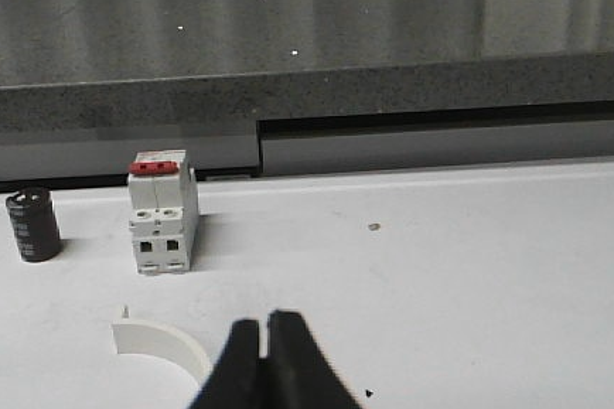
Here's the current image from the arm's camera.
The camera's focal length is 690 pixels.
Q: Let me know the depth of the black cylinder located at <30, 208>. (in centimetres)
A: About 48.3 centimetres
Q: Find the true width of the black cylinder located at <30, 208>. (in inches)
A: About 1.1 inches
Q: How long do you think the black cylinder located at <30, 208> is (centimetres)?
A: About 5.3 centimetres
